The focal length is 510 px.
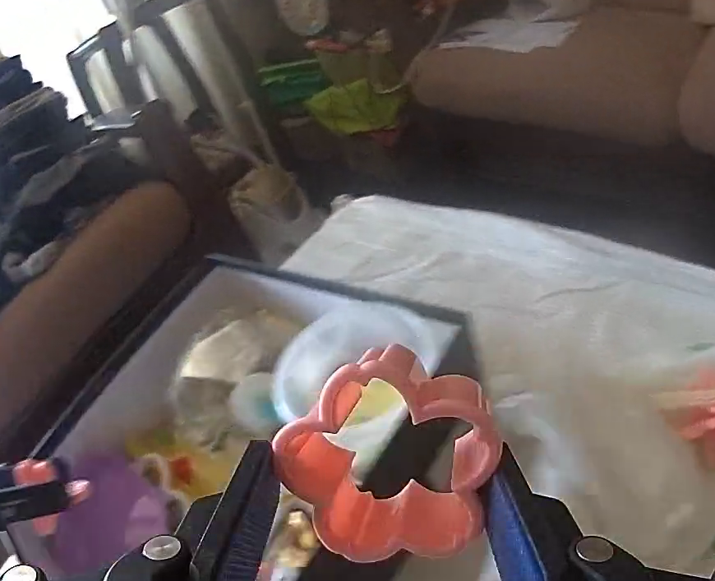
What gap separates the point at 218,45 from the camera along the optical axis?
120.4 centimetres

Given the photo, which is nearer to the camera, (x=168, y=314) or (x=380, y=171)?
(x=168, y=314)

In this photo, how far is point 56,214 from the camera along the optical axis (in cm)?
91.8

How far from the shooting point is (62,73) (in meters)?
1.259

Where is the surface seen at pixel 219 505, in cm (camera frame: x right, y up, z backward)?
(-2.7, -4.0, -8.7)

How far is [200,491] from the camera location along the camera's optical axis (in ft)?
1.263

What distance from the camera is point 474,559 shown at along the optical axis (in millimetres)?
303

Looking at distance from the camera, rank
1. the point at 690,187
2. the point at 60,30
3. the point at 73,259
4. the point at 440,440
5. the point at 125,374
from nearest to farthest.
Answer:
the point at 440,440 → the point at 125,374 → the point at 690,187 → the point at 73,259 → the point at 60,30

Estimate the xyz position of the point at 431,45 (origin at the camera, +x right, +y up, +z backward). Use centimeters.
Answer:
(16.9, 57.4, -107.7)

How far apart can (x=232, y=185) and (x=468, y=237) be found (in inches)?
37.42

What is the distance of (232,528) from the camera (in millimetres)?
80

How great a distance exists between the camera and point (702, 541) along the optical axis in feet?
0.755

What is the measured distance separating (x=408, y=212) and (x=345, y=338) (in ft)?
0.972

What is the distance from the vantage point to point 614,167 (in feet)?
2.836

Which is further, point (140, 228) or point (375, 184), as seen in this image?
point (375, 184)

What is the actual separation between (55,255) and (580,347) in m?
0.935

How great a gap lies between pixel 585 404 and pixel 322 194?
1359mm

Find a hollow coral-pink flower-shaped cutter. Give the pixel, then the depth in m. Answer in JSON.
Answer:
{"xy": [389, 463], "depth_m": 0.278}
